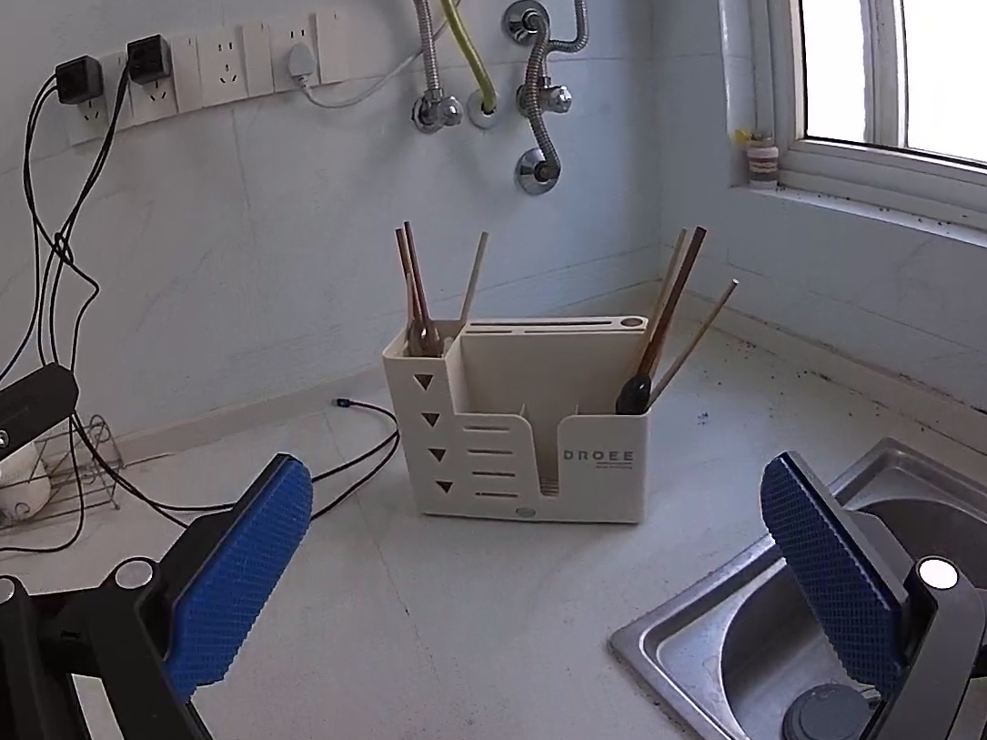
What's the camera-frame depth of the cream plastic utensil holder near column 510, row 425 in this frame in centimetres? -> 43.6
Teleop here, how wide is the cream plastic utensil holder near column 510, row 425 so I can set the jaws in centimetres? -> 20.4
